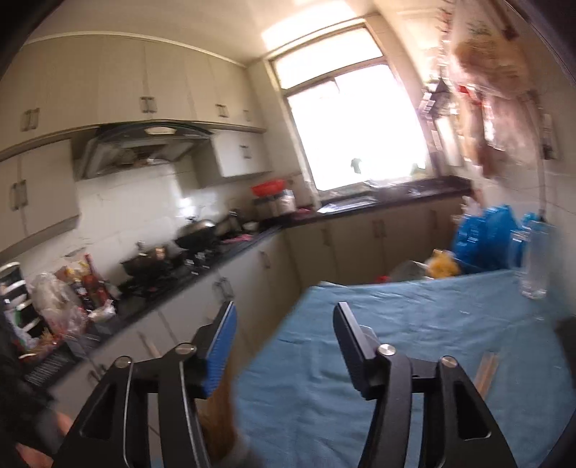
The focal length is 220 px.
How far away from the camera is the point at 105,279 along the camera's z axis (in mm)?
1006

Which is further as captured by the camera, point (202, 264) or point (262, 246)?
point (262, 246)

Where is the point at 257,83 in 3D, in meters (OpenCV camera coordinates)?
(-0.288, -1.780, 1.878)

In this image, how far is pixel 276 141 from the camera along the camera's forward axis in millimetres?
2054

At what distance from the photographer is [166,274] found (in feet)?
3.59

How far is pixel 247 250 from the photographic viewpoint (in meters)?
1.36

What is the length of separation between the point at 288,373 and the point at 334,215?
1.28 m

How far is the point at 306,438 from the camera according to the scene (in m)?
0.22

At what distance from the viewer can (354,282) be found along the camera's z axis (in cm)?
160.7

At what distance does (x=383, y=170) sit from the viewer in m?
1.76

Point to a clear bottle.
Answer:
(536, 262)

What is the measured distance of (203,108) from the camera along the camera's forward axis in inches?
52.12

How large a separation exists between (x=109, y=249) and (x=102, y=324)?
24.69 inches

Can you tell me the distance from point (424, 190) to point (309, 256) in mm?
1010

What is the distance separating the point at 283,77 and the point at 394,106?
3.936 feet

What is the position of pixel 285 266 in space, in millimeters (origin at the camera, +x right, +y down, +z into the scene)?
(12, 138, 1703)

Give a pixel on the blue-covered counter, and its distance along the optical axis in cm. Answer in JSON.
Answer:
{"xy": [414, 324], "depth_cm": 36.8}

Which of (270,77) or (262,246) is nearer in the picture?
(262,246)

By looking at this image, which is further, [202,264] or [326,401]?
[202,264]
